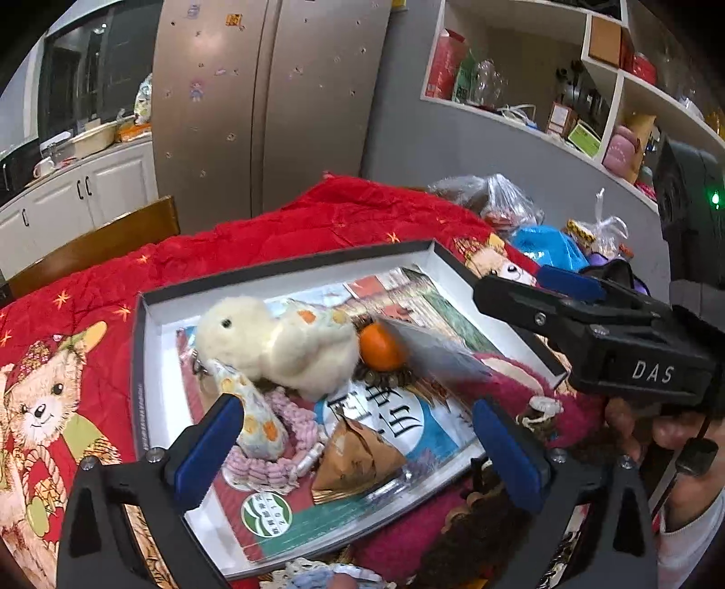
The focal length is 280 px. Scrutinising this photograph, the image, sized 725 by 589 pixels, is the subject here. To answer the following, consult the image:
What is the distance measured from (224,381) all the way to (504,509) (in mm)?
155

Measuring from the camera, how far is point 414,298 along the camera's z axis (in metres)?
0.278

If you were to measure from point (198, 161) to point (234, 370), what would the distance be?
1031 millimetres

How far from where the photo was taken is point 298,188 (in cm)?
110.5

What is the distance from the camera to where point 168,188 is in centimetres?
80.4

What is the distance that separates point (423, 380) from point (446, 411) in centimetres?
3.1

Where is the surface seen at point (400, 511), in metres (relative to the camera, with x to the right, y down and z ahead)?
(0.022, 0.098, 0.111)

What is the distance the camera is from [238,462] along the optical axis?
129mm

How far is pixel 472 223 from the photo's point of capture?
452mm

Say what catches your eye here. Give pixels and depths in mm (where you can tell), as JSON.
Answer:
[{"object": "cream plush duck", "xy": [272, 340], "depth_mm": 150}, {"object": "grey-rimmed tray", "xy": [281, 272], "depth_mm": 241}, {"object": "orange", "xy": [379, 349], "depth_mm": 194}, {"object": "wooden chair", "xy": [100, 240]}, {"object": "red bear-print quilt", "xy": [272, 236], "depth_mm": 332}, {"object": "brown paper packet", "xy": [358, 458], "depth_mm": 125}]

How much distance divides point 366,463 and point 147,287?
10.65 inches

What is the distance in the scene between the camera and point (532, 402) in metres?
0.122

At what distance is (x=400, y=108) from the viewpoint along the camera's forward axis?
912 millimetres

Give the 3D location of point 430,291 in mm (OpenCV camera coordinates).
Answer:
(79, -23, 291)

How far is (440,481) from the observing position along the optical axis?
0.151 meters

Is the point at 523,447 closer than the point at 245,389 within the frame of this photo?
Yes

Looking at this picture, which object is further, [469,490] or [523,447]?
[469,490]

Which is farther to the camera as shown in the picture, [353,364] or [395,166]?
[395,166]
